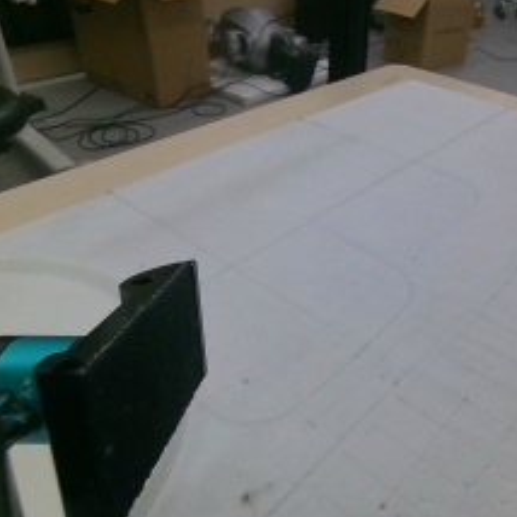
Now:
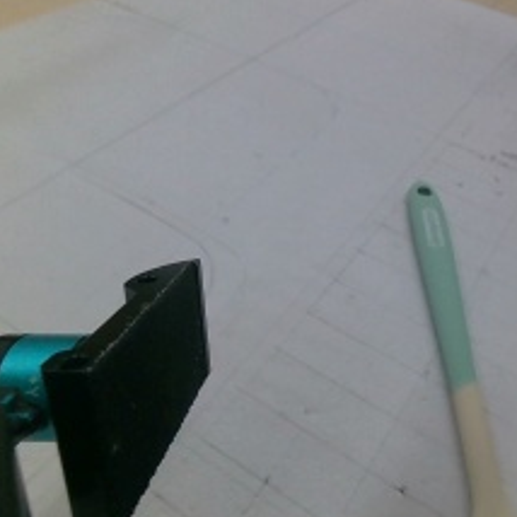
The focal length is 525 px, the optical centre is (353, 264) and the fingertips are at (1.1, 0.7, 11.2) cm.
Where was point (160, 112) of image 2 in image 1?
[359, 192]
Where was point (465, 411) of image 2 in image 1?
out of view
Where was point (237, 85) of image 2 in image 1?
[407, 177]
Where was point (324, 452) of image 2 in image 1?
[499, 389]
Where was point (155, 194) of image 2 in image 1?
[366, 241]
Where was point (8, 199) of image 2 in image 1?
[276, 238]
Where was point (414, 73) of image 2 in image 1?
out of view
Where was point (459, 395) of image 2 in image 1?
out of view
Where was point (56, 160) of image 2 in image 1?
[300, 217]
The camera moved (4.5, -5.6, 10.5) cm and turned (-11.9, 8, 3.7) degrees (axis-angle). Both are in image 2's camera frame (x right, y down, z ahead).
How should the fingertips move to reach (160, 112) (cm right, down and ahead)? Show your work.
Same point in image 1: (359, 192)
Lens distortion: small
Without the rotation = (359, 192) rotated by (11.9, -8, -3.7) degrees = (275, 77)
Shift in x = 275 - 160 = 115 px
Pixels from centre = 275 - 353 = -78 px
Depth = (focal length · move right - pixels from centre · move ahead) / shift = (525 · 4.5 - (-78) · 10.5) / 115 = (2362.5 - (-819)) / 115 = 3181.5 / 115 = 27.7 cm
Right of the camera = (x - centre x) · depth / focal length = (160 - 353) · 27.7 / 525 = -10.2 cm
Down from the camera = (y - centre y) · depth / focal length = (112 - 264) · 27.7 / 525 = -8.0 cm
From the fingertips = (right, down, depth) - fingertips = (-10.2, -8.0, 27.7) - (1.1, 0.7, 11.2) = (-11.3, -8.7, 16.5) cm
If I closed now, would that point be between the fingertips? no
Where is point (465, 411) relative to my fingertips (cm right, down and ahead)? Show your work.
Same point in image 1: out of view, so can't triangulate
Estimated depth ≈ 17.5 cm
Right of the camera = (x - centre x) · depth / focal length = (465 - 353) · 17.5 / 525 = 3.7 cm
Down from the camera = (y - centre y) · depth / focal length = (411 - 264) · 17.5 / 525 = 4.9 cm
From the fingertips = (right, down, depth) - fingertips = (3.7, 4.9, 17.5) - (1.1, 0.7, 11.2) = (2.6, 4.2, 6.3) cm
If I closed now, would that point be between the fingertips? no
